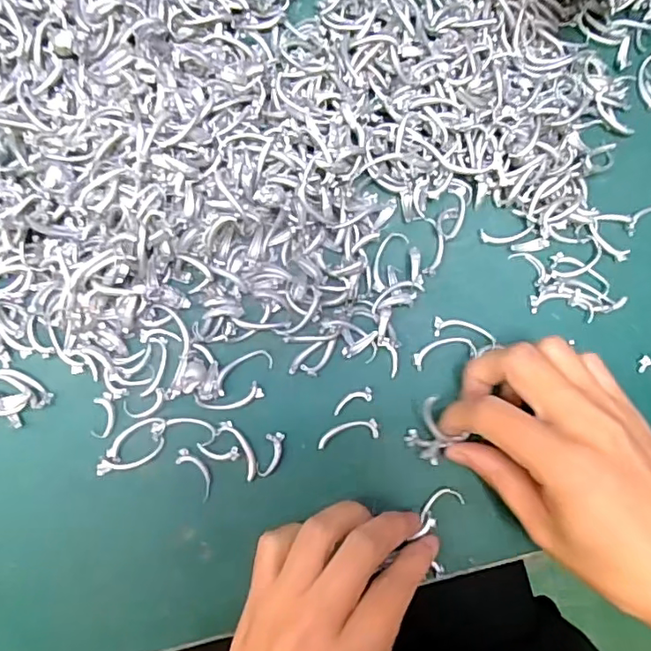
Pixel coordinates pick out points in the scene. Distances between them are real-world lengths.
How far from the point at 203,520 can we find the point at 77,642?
7.5 cm

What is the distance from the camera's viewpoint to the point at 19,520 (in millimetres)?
262

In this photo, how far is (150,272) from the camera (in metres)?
0.263

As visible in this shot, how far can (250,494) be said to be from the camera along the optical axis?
0.267 m

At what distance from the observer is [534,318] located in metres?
0.289

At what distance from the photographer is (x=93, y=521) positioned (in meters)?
0.263

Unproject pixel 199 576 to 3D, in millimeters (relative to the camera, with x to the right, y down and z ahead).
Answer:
(-58, 116, 262)

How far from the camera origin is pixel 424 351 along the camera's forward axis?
28.2cm

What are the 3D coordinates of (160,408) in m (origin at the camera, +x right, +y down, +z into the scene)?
(-0.079, 0.040, 0.270)

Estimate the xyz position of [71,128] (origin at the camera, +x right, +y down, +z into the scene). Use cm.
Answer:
(-12.6, -9.7, 28.0)

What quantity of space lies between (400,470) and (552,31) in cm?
24.9

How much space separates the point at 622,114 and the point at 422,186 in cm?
12.1

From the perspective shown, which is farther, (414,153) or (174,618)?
(414,153)

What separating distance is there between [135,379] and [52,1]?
19.8 centimetres

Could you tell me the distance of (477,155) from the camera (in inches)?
11.33

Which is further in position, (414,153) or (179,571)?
(414,153)

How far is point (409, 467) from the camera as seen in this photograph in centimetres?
27.1

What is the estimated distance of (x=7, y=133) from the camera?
282 millimetres

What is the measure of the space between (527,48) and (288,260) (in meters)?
0.173

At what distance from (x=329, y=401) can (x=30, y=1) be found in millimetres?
252
